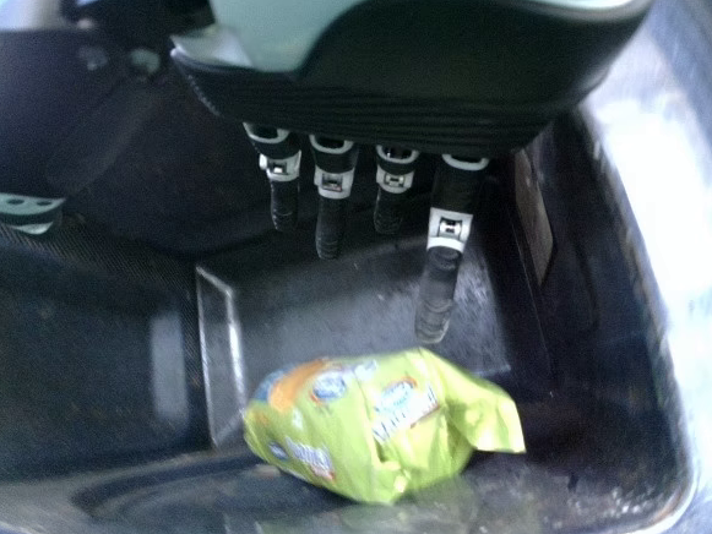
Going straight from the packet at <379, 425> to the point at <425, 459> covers 0.02 meters.
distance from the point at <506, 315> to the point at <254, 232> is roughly 0.22 meters
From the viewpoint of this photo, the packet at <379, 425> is 0.14 meters away.
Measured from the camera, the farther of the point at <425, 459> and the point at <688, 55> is the point at <425, 459>.
